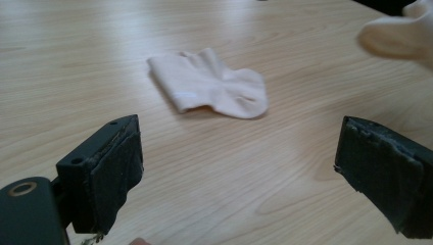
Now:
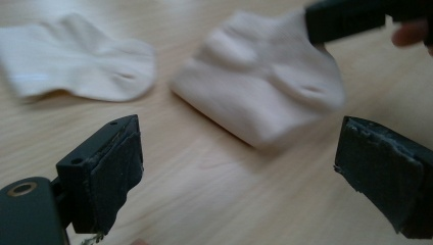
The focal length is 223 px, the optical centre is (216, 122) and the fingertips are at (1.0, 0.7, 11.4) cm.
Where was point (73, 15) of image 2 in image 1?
[208, 49]
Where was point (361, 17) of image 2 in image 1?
out of view
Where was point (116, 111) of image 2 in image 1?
[243, 126]
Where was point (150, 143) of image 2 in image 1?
[273, 154]
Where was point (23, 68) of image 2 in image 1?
[180, 88]
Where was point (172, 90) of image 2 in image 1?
[283, 112]
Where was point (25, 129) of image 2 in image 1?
[182, 132]
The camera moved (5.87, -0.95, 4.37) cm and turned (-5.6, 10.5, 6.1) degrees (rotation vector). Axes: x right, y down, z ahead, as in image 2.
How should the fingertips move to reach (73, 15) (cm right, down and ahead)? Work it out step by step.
Match in image 1: (208, 49)
Lens distortion: small
Corrected for the turn = (208, 49) rotated by (5.6, -10.5, -6.1) degrees = (156, 25)
Disparity in x = 156 - 73 = 83 px
Pixels from centre = 156 - 216 = -60 px
Depth = (focal length × move right - pixels from centre × move ahead) / disparity = (223 × 5.87 - (-60) × 4.37) / 83 = (1309.01 - (-262.2)) / 83 = 1571.21 / 83 = 18.9 cm
Right of the camera ≈ -12.4 cm
Down from the camera ≈ -9.2 cm
Offset = (right, down, depth) - fingertips = (-12.4, -9.2, 18.9) - (1.0, 0.7, 11.4) = (-13.4, -9.9, 7.5) cm
Between the fingers? no
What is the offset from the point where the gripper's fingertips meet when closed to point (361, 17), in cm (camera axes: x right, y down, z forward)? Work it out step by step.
Match in image 1: out of view, so can't triangulate
Estimated depth ≈ 12.7 cm
Right of the camera = (x - centre x) × depth / focal length = (361 - 216) × 12.7 / 223 = 8.3 cm
Down from the camera = (y - centre y) × depth / focal length = (17 - 122) × 12.7 / 223 = -6.0 cm
Offset = (right, down, depth) - fingertips = (8.3, -6.0, 12.7) - (1.0, 0.7, 11.4) = (7.3, -6.7, 1.3) cm
Between the fingers? no
